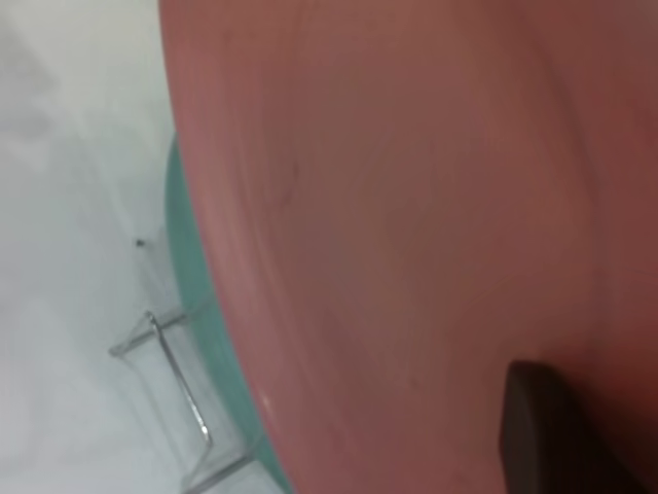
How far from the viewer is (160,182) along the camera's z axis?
1.298ft

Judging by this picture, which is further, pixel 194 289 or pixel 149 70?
pixel 149 70

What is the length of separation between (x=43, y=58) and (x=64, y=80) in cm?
2.0

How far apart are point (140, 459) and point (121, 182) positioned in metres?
0.165

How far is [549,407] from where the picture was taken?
10.4 cm

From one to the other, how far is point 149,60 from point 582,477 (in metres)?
0.410

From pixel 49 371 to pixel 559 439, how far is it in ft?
0.980

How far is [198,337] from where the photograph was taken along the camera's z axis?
354mm

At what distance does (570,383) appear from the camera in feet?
0.367

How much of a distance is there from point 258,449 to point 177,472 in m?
0.044

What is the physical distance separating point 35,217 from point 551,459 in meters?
0.339

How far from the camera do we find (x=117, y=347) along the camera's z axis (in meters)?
0.347

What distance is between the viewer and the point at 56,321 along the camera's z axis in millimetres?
342

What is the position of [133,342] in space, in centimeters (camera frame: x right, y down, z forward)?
(-10.6, 5.0, 35.0)

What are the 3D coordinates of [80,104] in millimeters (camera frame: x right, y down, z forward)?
(-154, -94, 400)

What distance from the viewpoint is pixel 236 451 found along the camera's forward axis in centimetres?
34.4

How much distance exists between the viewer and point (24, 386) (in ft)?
1.064

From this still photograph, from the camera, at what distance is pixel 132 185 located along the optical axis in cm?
38.9

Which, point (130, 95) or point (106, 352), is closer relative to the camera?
point (106, 352)

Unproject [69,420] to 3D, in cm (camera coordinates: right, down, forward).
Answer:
(-13.1, 8.7, 32.5)
